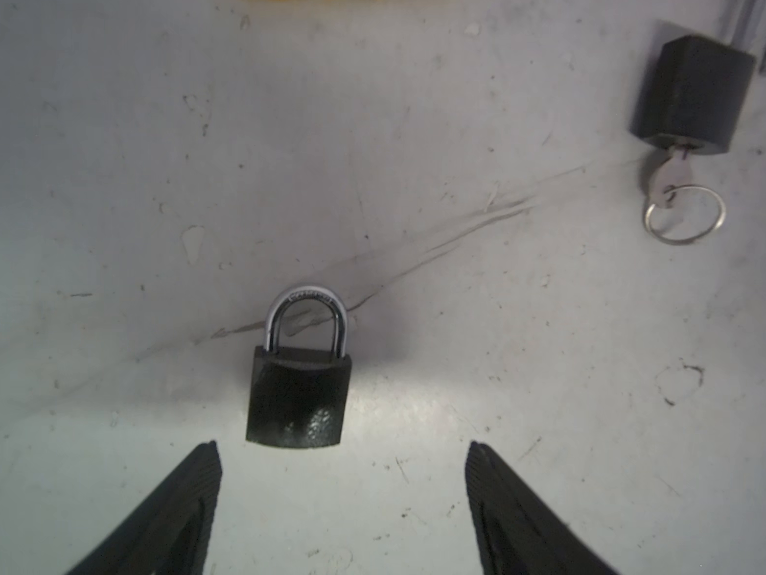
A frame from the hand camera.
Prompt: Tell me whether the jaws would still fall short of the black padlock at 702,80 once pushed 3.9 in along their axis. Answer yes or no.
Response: No.

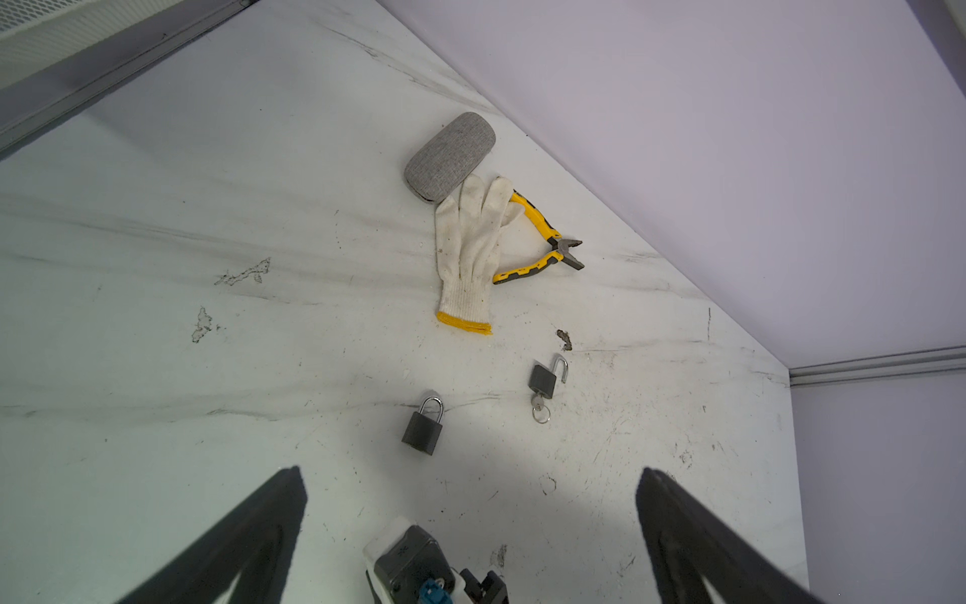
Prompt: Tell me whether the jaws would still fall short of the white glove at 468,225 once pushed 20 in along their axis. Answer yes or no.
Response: No.

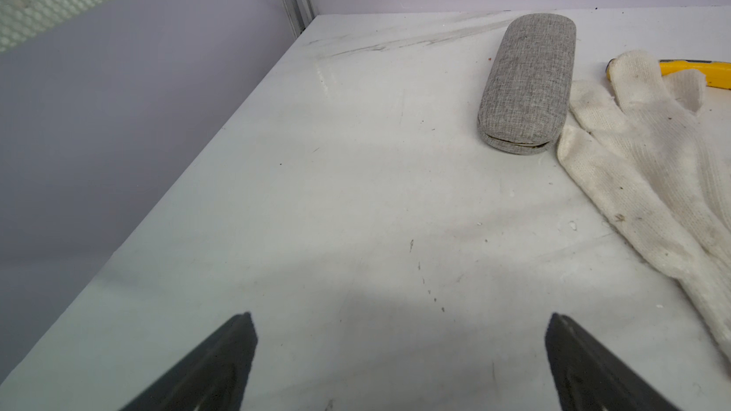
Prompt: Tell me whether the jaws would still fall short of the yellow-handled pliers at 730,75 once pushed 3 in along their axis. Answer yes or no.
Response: Yes.

